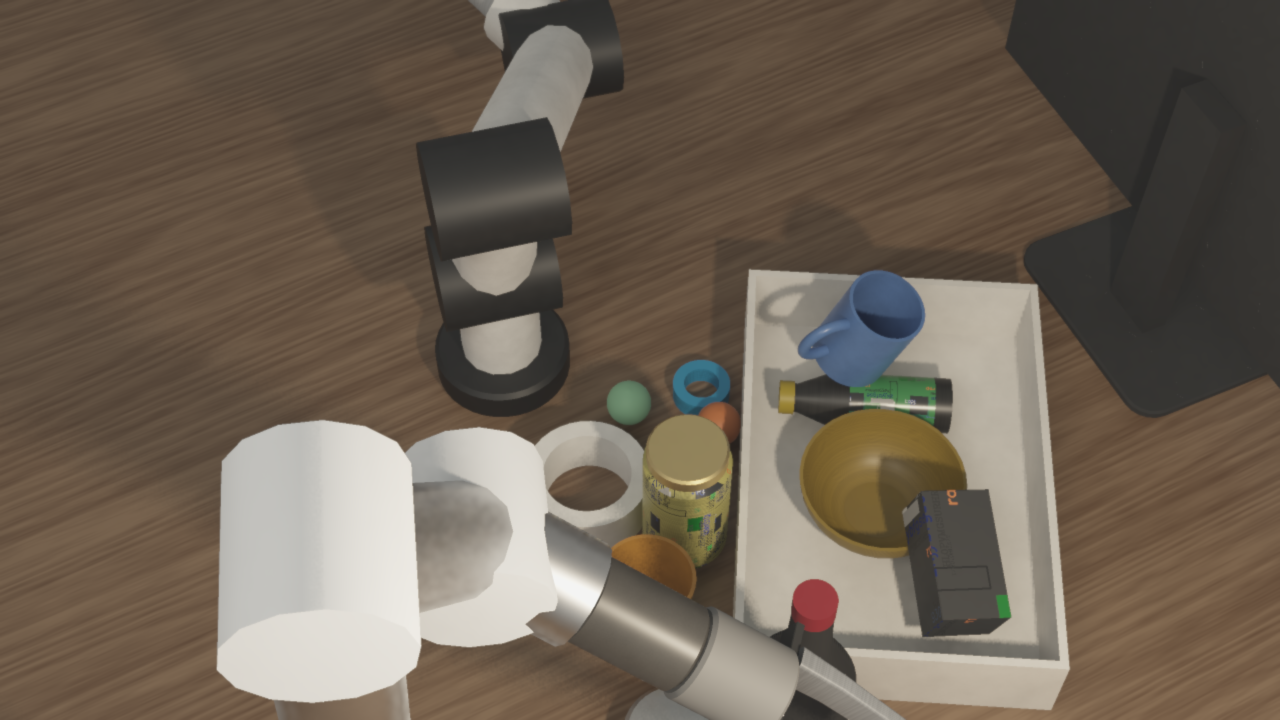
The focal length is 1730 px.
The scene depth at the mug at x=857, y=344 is five feet.
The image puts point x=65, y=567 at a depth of five feet.
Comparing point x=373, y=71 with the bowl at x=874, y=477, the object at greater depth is point x=373, y=71.
